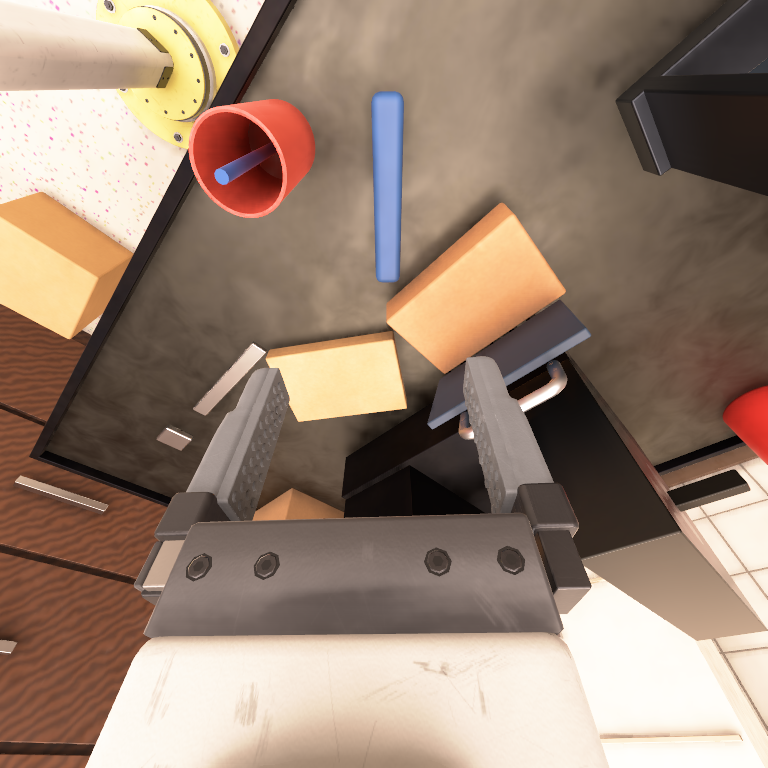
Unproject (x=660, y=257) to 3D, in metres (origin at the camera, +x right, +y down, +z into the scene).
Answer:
(0.339, -0.155, 0.414)

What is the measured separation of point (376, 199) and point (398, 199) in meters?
0.02

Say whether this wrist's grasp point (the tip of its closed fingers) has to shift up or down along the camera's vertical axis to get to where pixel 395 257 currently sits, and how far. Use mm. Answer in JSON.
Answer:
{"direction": "up", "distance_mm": 146}

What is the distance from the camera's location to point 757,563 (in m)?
1.75

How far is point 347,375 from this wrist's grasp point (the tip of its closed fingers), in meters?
0.38

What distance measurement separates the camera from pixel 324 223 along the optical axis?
0.39 metres

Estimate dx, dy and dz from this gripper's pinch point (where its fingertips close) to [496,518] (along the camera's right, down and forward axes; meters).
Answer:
(0.026, 0.028, -0.064)

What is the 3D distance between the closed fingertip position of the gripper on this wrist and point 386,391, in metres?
0.40

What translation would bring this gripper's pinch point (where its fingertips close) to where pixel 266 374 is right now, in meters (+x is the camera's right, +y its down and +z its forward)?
(-0.039, -0.001, -0.008)

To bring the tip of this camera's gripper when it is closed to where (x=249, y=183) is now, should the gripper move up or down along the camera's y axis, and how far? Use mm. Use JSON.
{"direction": "up", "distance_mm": 182}

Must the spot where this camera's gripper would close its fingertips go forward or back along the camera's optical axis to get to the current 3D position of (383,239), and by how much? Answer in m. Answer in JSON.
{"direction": "forward", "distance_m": 0.250}

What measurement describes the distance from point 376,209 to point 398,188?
0.03m

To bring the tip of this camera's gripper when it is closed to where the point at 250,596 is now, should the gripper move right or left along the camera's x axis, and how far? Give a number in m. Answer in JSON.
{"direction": "left", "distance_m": 0.019}

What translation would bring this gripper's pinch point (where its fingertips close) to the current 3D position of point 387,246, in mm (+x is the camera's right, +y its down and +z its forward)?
(8, -155, 255)

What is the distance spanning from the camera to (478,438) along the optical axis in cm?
10.9

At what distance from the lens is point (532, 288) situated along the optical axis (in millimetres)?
388

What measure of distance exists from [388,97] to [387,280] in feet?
0.56

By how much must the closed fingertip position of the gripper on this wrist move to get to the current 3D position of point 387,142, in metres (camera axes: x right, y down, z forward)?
(0.007, -0.227, 0.190)

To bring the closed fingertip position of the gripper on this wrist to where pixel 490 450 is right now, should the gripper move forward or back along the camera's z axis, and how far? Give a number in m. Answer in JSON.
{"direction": "back", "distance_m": 0.036}

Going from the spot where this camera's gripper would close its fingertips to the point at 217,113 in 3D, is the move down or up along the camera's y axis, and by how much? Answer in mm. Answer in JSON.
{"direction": "up", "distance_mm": 181}
